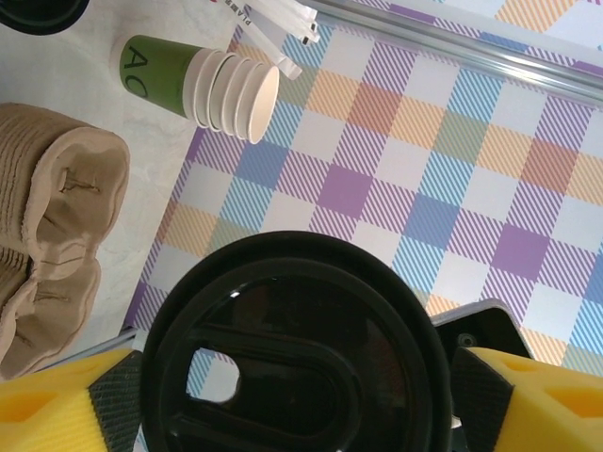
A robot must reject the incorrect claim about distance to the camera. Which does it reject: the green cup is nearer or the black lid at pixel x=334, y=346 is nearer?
the green cup is nearer
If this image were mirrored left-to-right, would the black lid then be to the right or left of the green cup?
left
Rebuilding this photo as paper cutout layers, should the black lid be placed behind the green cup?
no
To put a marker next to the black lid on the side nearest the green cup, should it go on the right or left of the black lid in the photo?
left
